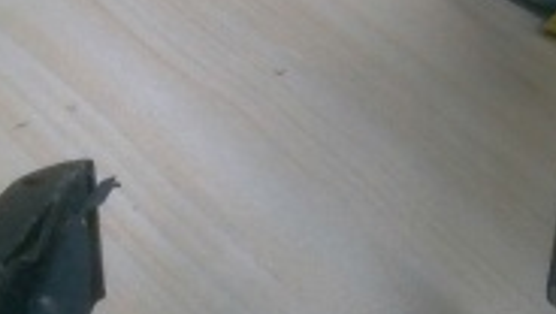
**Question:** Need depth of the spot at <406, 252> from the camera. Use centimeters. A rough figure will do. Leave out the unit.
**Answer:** 13

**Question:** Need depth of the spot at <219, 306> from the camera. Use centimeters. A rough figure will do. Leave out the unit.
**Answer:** 13

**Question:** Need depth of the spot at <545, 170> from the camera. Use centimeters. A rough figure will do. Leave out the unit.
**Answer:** 14

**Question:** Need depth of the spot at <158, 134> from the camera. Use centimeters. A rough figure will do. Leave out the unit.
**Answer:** 14

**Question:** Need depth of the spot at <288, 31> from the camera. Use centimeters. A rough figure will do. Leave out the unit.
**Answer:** 16

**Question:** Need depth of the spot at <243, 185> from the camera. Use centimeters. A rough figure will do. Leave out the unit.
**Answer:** 14

